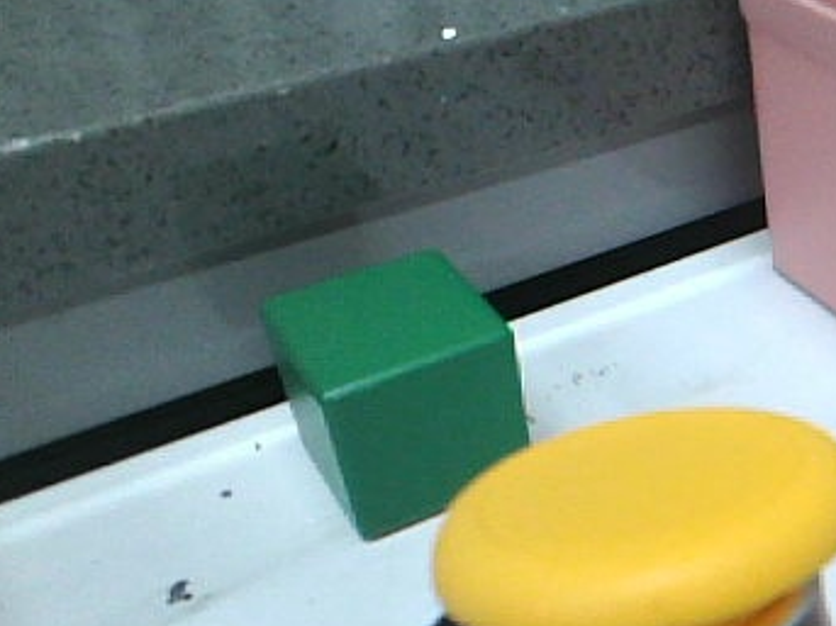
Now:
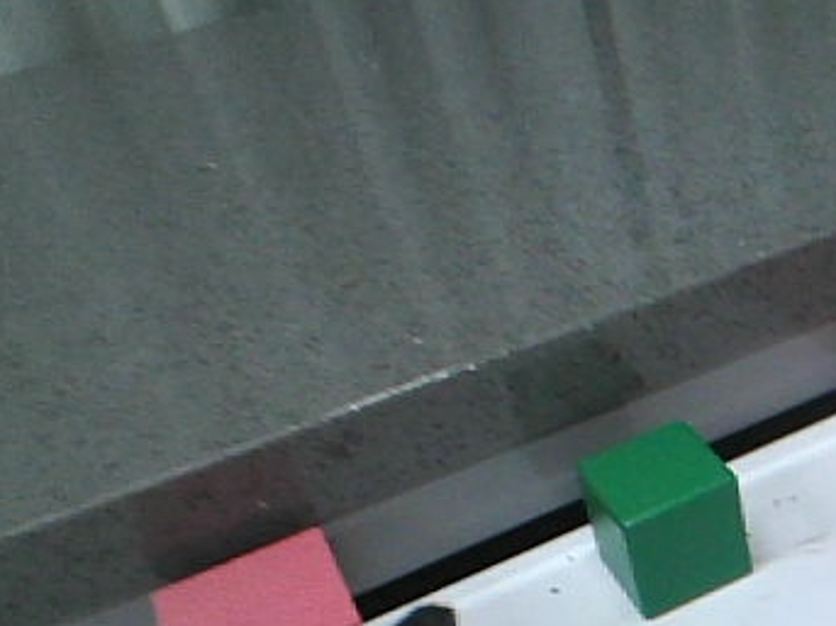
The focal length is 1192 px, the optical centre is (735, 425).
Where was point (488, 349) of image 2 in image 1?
[109, 112]
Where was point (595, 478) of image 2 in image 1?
[288, 326]
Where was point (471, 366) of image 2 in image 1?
[76, 135]
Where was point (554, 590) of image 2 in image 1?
[225, 494]
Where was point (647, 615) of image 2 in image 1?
[366, 532]
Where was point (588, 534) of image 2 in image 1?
[287, 412]
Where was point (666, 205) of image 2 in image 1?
out of view
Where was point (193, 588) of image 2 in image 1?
out of view
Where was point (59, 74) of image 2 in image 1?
out of view
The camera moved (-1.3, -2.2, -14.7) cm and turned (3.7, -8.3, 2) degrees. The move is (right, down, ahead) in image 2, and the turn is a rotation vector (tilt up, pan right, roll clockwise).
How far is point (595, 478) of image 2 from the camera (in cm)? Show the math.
In image 1: (288, 326)
Lens distortion: small
Corrected for the turn = (288, 326) rotated by (-3.7, 8.3, -2) degrees = (475, 418)
Shift in x = 475 − 595 = -120 px
Pixels from centre = 475 − 735 = -260 px
Depth = (focal length × move right − pixels from centre × move ahead) ÷ shift = (1192 × (-1.3) − (-260) × (-14.7)) ÷ (-120) = (-1549.6 − 3822) ÷ (-120) = -5371.6 ÷ (-120) = 44.8 cm
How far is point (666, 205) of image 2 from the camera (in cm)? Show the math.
In image 1: out of view, so can't triangulate
Estimated depth ≈ 54.3 cm
